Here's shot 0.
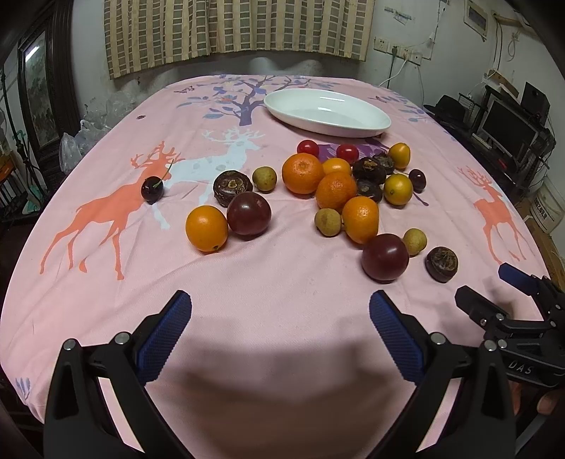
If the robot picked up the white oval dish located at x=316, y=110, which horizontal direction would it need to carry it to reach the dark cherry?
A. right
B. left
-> B
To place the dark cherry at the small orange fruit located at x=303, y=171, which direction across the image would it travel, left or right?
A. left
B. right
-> B
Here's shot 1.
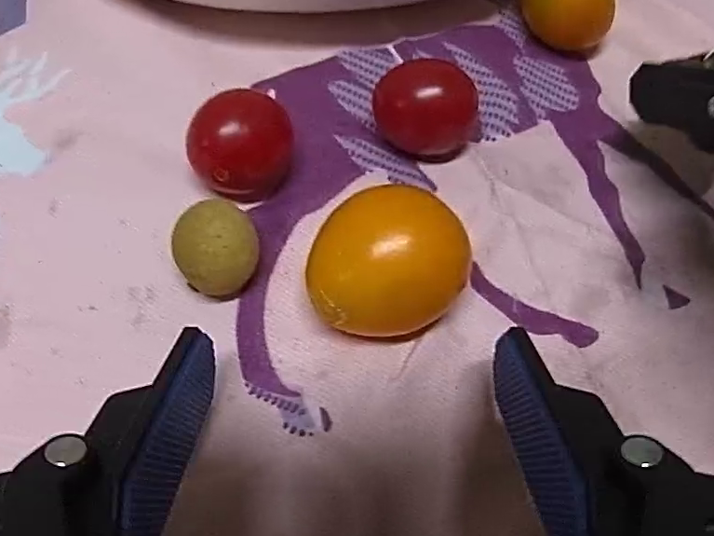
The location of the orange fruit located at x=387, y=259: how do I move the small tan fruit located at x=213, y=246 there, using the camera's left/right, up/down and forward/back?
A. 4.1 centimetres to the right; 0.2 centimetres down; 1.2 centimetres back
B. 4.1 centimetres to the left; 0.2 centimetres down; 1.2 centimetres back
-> A
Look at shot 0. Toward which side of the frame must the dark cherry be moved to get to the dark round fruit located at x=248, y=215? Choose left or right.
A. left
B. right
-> B
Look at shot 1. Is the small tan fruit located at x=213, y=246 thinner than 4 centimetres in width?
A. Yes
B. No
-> A
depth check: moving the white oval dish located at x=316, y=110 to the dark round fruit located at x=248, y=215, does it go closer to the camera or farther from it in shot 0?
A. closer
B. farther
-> A
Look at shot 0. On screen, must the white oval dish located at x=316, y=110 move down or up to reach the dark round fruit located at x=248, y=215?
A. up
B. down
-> B
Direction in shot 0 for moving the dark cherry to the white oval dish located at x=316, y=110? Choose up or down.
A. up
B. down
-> A
